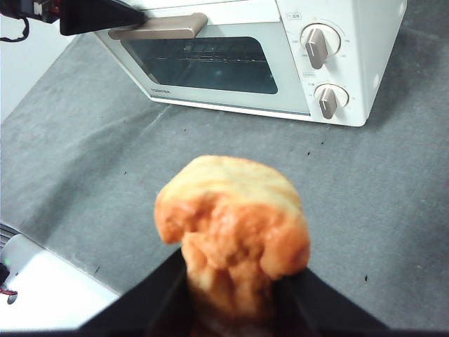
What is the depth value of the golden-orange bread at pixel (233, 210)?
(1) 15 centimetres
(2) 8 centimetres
2
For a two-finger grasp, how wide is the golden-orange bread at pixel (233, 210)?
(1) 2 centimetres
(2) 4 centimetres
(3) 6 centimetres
2
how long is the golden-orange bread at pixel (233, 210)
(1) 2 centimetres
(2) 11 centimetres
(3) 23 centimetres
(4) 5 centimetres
4
